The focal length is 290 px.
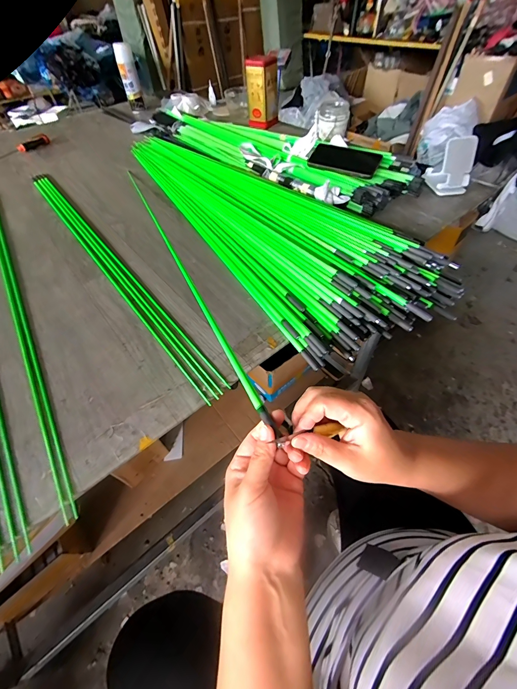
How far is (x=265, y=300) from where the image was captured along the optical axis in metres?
0.489

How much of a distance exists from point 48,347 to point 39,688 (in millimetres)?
1051

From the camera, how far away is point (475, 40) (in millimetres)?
1355

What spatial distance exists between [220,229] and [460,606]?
629 millimetres

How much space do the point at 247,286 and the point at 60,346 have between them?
31.9 cm

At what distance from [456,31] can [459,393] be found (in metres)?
1.712

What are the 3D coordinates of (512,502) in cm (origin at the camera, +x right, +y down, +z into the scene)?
(23.9, 14.9, 27.5)

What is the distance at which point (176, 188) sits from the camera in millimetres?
744

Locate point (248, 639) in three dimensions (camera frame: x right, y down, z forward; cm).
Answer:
(-0.7, 21.2, 20.9)

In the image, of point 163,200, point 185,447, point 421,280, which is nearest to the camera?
point 421,280

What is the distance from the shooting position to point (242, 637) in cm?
21.1

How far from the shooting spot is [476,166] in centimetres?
149.5

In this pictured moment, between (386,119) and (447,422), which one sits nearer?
(447,422)

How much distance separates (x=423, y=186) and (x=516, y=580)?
2.483ft

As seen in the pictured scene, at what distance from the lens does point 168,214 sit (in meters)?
0.694

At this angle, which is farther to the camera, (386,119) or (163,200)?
(386,119)

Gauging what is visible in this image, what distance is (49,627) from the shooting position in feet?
2.976

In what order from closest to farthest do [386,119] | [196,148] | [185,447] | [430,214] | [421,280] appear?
[421,280] → [430,214] → [196,148] → [185,447] → [386,119]

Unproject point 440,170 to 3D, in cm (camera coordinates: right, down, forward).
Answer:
(41.4, -39.5, 66.3)

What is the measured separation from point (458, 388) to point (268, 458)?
124.9 centimetres

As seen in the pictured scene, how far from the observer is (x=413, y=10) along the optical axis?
5.378ft

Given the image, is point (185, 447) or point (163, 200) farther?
point (185, 447)

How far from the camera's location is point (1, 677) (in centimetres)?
66.3
